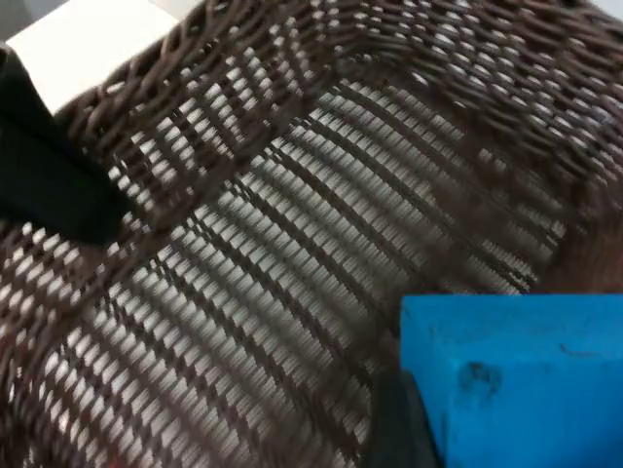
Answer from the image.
Camera-to-spot at pixel [416, 404] range? [centimetres] Tell me briefly.
It's roughly 9.9 cm from the lens.

Camera-to-spot at pixel [70, 58] range? [centimetres] Tell me briefly.
It's roughly 68.8 cm from the lens.

Camera-to-spot at pixel [417, 402] range? [centimetres] Tell me briefly.
It's roughly 10.0 cm from the lens.

Camera-to-spot at pixel [424, 380] range? [centimetres] Tell me briefly.
It's roughly 10.1 cm from the lens.

